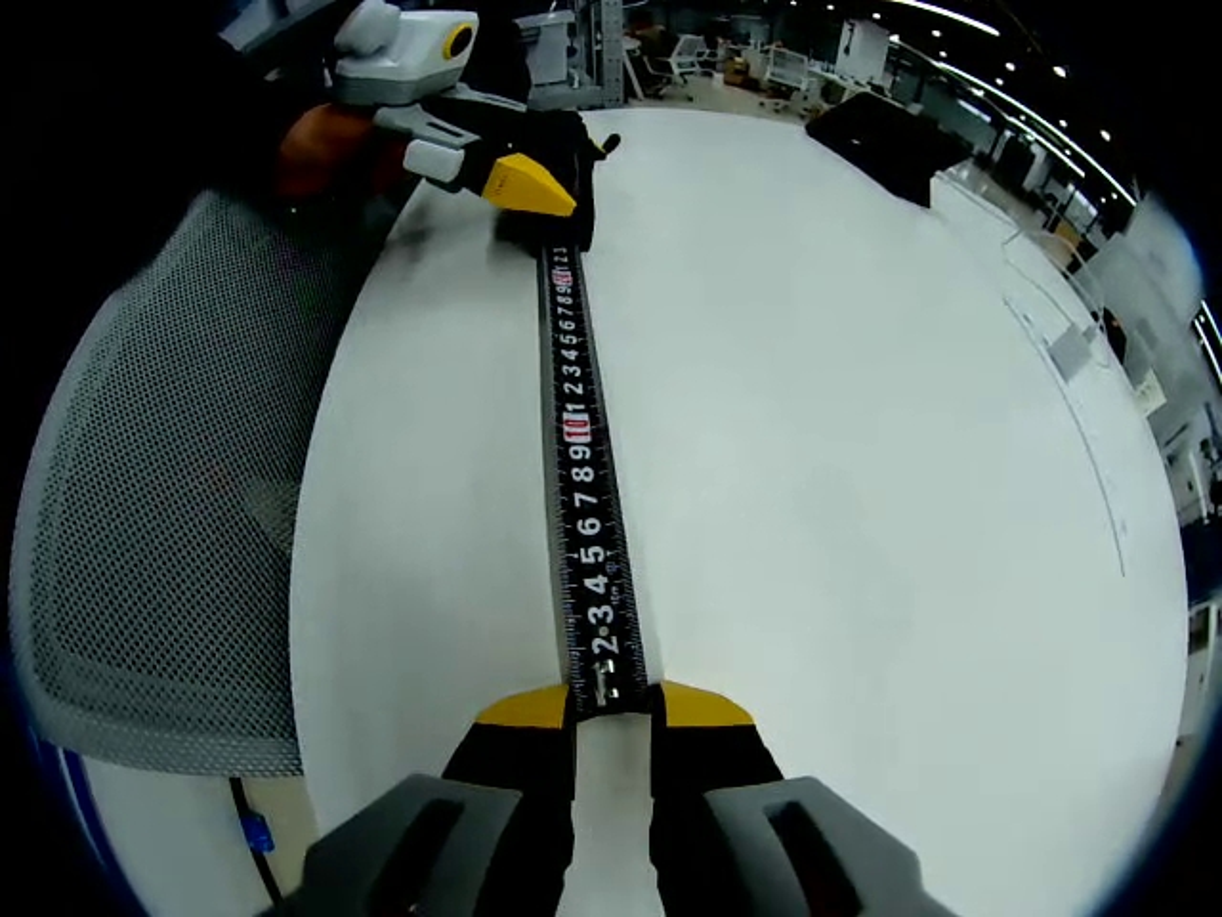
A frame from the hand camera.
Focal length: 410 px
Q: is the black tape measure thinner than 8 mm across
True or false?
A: false
